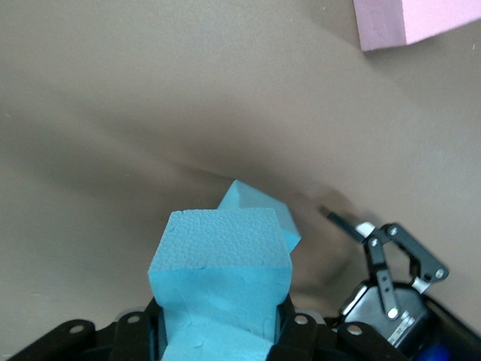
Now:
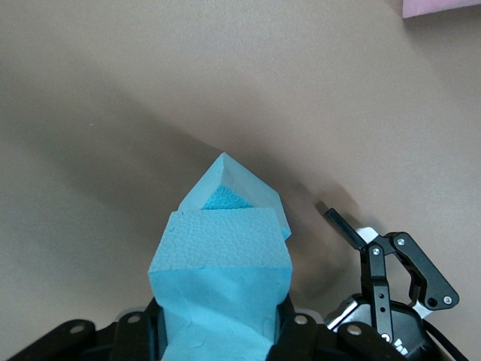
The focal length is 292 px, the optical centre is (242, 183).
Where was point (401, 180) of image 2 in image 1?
[387, 177]
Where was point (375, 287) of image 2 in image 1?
[378, 272]
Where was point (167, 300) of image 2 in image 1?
moved
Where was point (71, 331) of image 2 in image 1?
on the gripper
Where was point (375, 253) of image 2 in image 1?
[373, 244]
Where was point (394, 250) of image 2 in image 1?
[390, 238]
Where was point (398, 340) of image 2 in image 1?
[405, 312]
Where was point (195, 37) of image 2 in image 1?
[196, 93]
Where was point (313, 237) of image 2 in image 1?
[320, 236]
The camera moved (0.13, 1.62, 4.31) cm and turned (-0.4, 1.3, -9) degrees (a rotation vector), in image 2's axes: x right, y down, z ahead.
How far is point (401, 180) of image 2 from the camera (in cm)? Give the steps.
Match in image 1: (387, 177)
Lens distortion: small
Without the rotation = (387, 177) rotated by (0.4, -1.3, 9) degrees = (378, 197)
Disparity in x = 378 - 401 = -23 px
Pixels from centre = 378 - 242 = 136 px
Depth = (focal length * move right - pixels from centre * move ahead) / disparity = (292 * 0.13 - 136 * 4.31) / (-23) = (37.96 - 586.16) / (-23) = -548.2 / (-23) = 23.8 cm
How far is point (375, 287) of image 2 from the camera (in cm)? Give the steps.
Match in image 1: (378, 272)
Lens distortion: small
Without the rotation = (378, 272) rotated by (0.4, -1.3, 9) degrees = (355, 288)
Disparity in x = 355 - 375 = -20 px
Pixels from centre = 355 - 242 = 113 px
Depth = (focal length * move right - pixels from centre * move ahead) / disparity = (292 * 0.13 - 113 * 4.31) / (-20) = (37.96 - 487.03) / (-20) = -449.07 / (-20) = 22.5 cm
